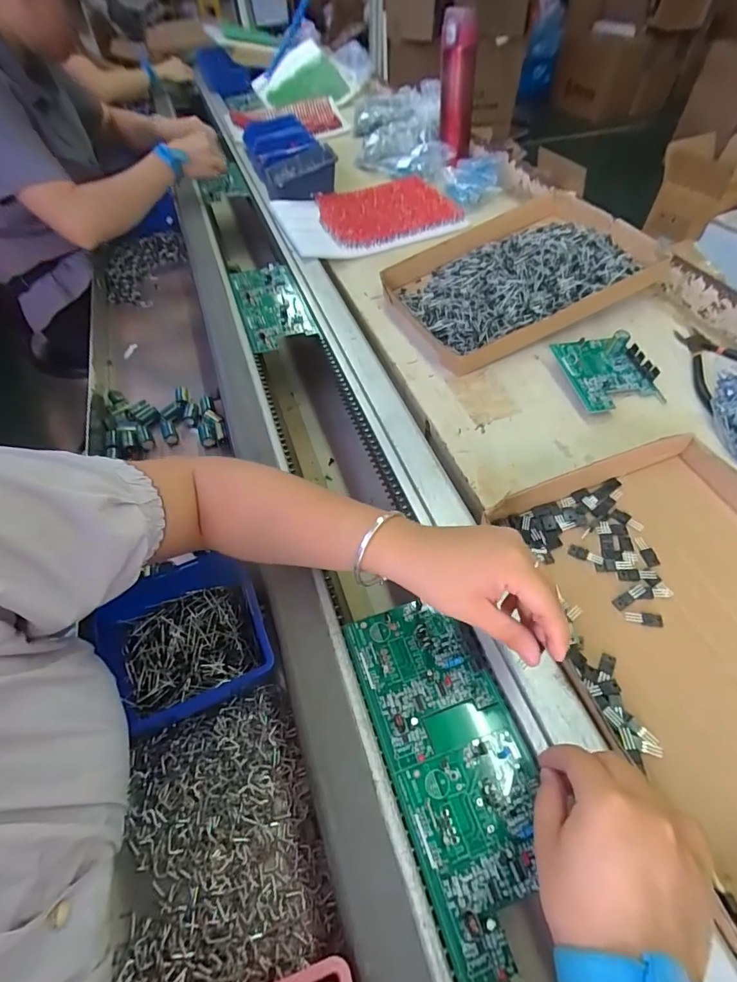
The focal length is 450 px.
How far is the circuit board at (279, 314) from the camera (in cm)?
68.8
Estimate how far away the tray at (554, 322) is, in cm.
64.0
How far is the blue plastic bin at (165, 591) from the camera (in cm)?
37.0
